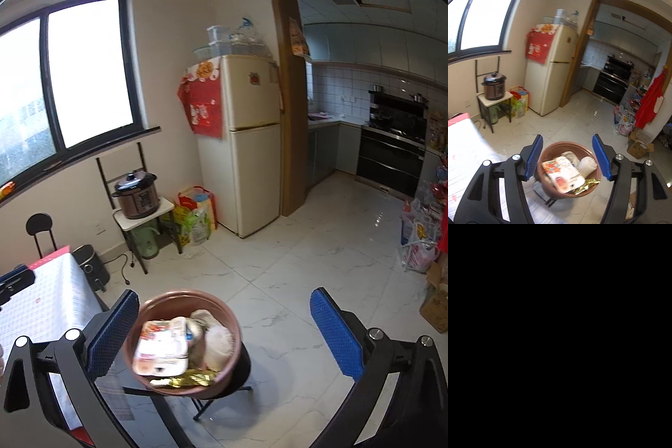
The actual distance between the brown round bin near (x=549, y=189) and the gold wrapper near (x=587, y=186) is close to 0.14 m.
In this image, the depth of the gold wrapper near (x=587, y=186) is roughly 0.30 m.
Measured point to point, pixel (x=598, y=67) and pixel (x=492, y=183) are 3.40 m apart.
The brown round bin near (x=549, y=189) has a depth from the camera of 0.28 m.
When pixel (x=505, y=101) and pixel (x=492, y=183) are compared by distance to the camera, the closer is pixel (x=492, y=183).
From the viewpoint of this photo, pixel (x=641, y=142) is 1.24 m away.
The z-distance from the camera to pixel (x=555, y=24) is 0.97 m.
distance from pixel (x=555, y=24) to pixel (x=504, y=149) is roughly 1.59 m
